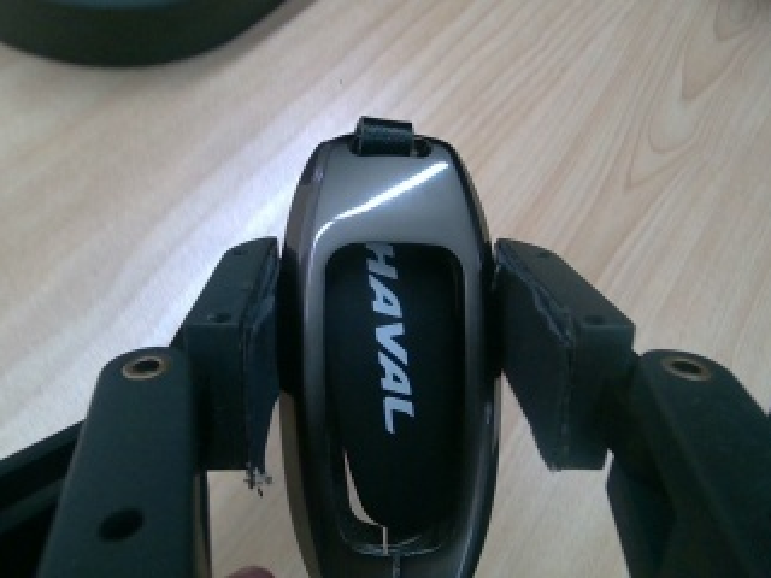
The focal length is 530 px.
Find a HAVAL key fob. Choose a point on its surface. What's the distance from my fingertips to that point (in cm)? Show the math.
Where the fingertips would meet: pixel (377, 266), depth: about 10.8 cm
HAVAL key fob: pixel (391, 393), depth: about 9.0 cm
Forward = object depth - fingertip depth = 9.0 - 10.8 = -1.8 cm
Right of the fingertips: about 0.2 cm
Down from the fingertips: about 2.3 cm
Straight-line distance = sqrt(forward^2 + right^2 + down^2) = sqrt((-1.8)^2 + 0.2^2 + 2.3^2) = 2.9 cm
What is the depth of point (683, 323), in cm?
22.1
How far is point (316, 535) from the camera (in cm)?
8.9
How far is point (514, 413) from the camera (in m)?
0.189
